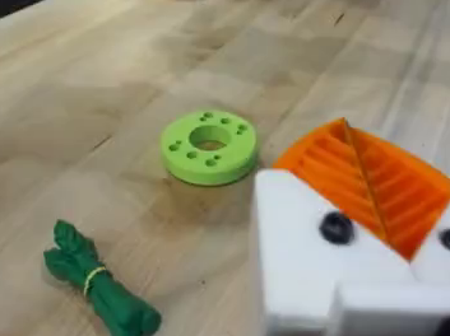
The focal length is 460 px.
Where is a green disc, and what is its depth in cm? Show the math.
Pixel: (209, 138)
Endpoints: (162, 148), (256, 148)
Span in the image = 256 - 162 = 94 px
Real span ≈ 8.4 cm
Distance = focal length × real span / span in the image = 460 × 8.4 / 94 = 41.1 cm
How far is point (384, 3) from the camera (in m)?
0.745
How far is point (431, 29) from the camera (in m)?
0.670
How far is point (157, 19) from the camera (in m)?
0.677
